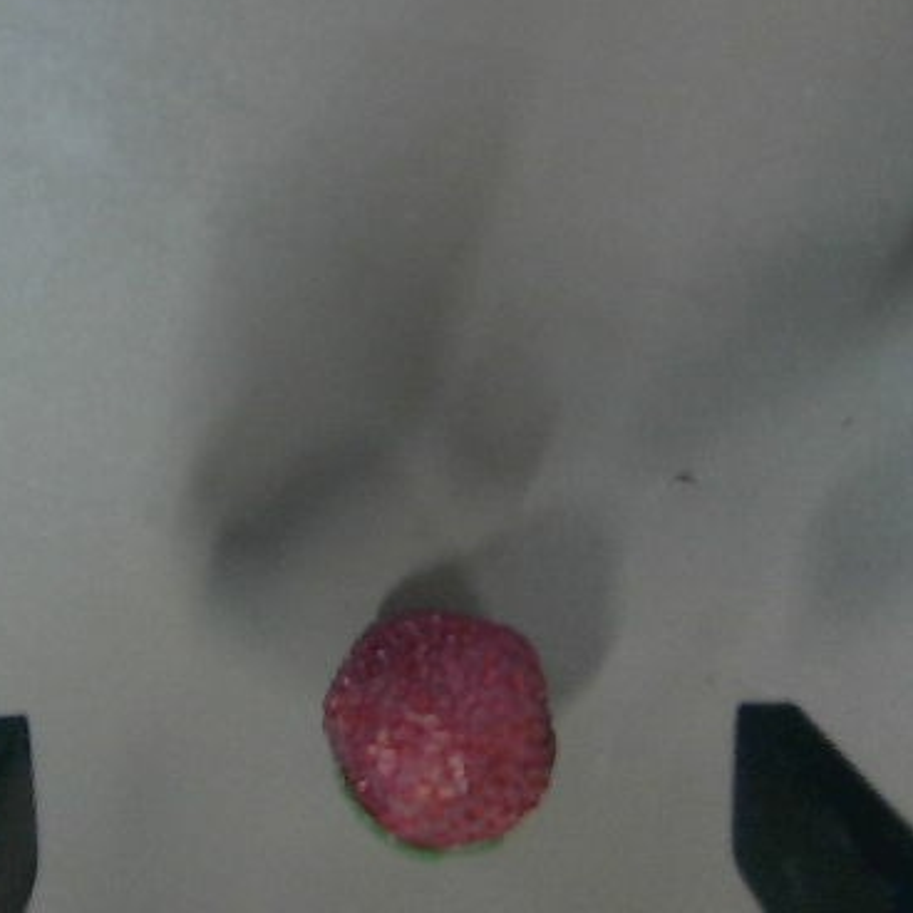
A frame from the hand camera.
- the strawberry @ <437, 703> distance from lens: 5.9 in
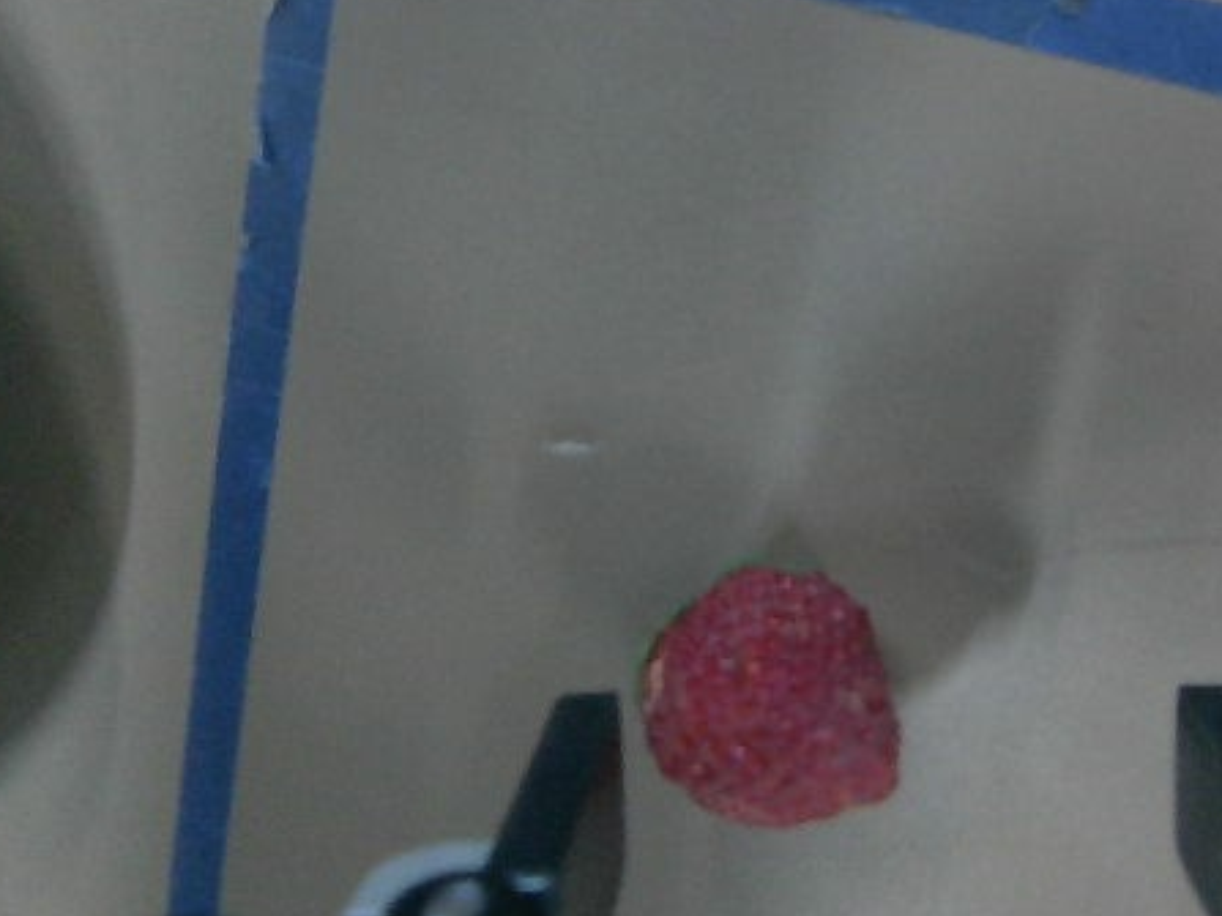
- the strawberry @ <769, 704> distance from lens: 6.1 in
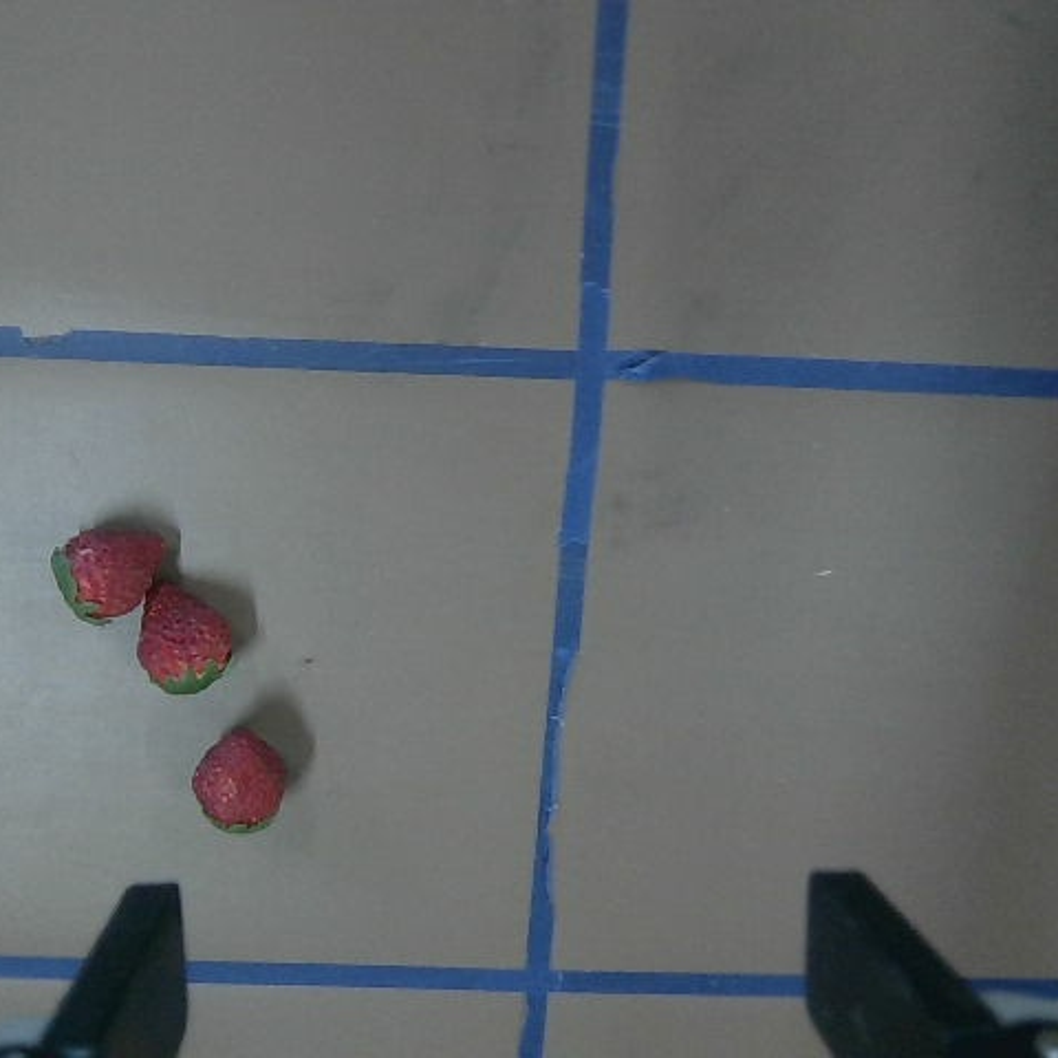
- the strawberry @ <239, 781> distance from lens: 13.7 in
